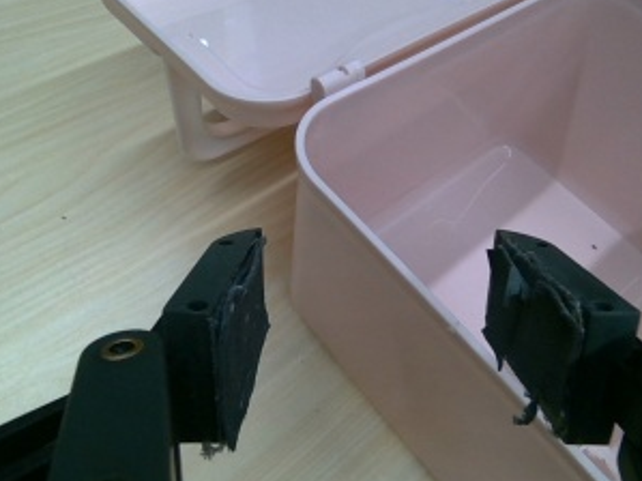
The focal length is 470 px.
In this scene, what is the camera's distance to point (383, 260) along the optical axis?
0.454ft

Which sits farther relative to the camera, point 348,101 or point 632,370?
point 348,101

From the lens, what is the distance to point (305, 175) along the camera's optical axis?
5.88 inches

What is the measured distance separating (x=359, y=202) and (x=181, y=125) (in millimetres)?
103

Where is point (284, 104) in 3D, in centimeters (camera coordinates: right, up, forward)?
(-1.4, 5.2, 17.6)

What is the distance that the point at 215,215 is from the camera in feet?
0.925

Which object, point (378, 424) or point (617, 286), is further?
point (617, 286)

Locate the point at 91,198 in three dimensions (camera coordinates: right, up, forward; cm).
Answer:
(-13.6, 2.5, 27.9)

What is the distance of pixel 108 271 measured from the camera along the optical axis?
10.12 inches

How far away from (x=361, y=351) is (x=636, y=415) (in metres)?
0.137

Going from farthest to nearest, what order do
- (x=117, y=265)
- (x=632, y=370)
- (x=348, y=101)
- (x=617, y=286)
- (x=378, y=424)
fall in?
(x=617, y=286) → (x=117, y=265) → (x=378, y=424) → (x=348, y=101) → (x=632, y=370)

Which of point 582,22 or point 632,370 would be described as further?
point 582,22

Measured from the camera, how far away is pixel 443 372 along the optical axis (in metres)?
0.149

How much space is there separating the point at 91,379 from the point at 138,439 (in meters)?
0.014

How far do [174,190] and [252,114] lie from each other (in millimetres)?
126

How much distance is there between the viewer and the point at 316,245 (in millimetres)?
178

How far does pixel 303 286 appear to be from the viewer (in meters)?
0.219

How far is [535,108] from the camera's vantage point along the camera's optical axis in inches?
11.65

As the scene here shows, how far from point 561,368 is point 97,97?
330 millimetres

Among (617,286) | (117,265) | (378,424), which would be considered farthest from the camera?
(617,286)

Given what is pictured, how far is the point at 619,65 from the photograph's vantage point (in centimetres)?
25.1

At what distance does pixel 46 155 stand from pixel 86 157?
0.078 feet

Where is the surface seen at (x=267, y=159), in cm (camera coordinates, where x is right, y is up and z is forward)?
(-3.5, 5.3, 30.7)
